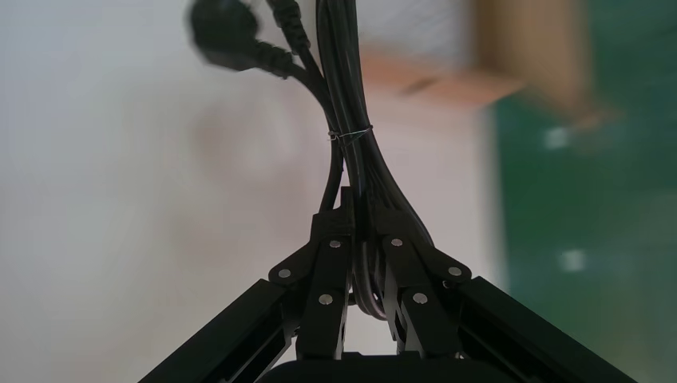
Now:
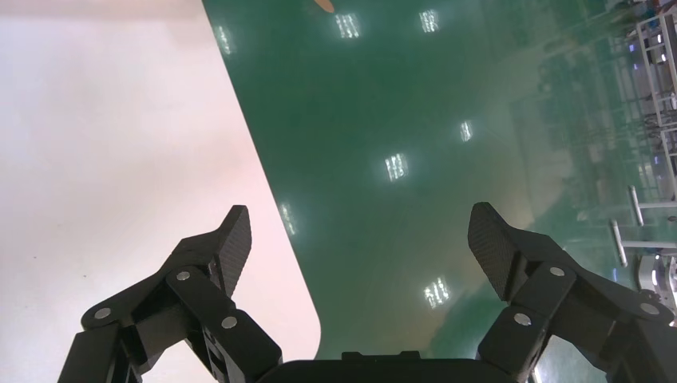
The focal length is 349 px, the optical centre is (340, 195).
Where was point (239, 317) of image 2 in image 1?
on the gripper
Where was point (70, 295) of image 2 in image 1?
out of view
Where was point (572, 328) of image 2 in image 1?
on the gripper
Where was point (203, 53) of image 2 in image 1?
[452, 189]
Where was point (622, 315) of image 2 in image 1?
on the gripper
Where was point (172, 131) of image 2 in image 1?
hidden
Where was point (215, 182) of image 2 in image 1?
hidden
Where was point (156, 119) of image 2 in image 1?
hidden
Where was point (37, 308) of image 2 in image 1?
out of view
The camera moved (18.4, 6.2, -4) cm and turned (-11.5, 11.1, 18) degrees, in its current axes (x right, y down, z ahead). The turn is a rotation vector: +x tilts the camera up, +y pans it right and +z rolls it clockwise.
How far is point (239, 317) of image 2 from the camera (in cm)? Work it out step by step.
Match in image 1: it moves with the camera, so can't triangulate
Estimated depth ~ 8.2 cm
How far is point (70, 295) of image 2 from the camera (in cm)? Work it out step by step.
Match in image 1: out of view, so can't triangulate
Estimated depth ~ 29.5 cm
